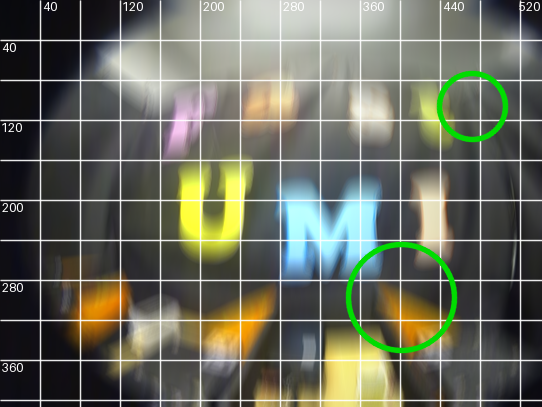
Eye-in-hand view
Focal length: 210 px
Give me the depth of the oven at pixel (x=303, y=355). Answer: About 0.322 m.
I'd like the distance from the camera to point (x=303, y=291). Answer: About 0.572 m.
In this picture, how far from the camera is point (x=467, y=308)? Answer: About 0.364 m.
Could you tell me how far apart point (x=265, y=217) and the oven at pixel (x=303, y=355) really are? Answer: About 0.457 m.
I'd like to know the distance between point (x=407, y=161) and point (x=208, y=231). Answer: About 0.725 m.
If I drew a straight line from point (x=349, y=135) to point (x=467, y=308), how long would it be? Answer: About 0.893 m.
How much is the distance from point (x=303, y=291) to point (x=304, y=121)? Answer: About 0.645 m.
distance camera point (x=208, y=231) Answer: About 0.652 m.
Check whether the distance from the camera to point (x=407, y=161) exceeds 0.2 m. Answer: Yes.
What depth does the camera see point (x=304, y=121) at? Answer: About 0.636 m.
